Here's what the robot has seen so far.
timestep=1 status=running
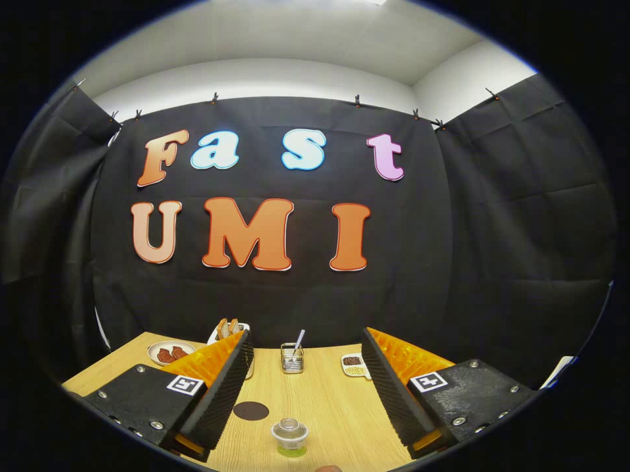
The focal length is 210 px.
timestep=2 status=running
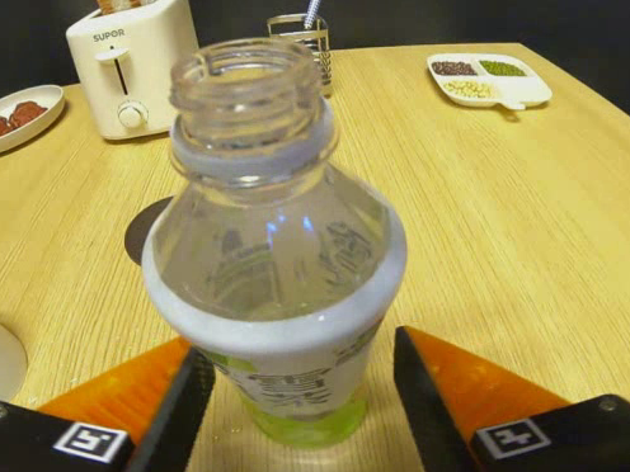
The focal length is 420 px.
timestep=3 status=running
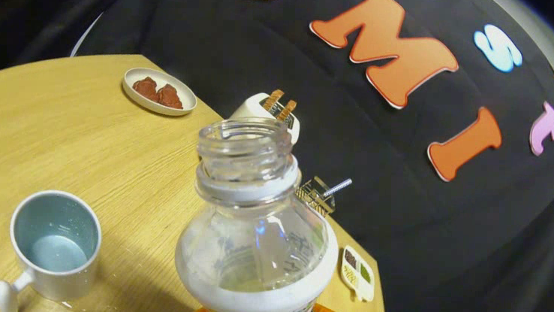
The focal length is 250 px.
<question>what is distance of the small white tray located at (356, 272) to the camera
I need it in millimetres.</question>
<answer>529</answer>
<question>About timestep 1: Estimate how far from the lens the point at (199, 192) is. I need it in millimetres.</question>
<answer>805</answer>
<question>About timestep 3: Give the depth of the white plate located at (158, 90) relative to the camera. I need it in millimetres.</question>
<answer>566</answer>
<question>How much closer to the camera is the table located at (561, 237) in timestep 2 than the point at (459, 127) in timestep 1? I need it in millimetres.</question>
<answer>573</answer>
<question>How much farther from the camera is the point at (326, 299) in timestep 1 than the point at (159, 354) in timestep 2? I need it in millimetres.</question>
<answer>677</answer>
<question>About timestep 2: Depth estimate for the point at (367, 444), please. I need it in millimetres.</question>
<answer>205</answer>
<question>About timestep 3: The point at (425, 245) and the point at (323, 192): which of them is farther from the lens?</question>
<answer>point at (425, 245)</answer>
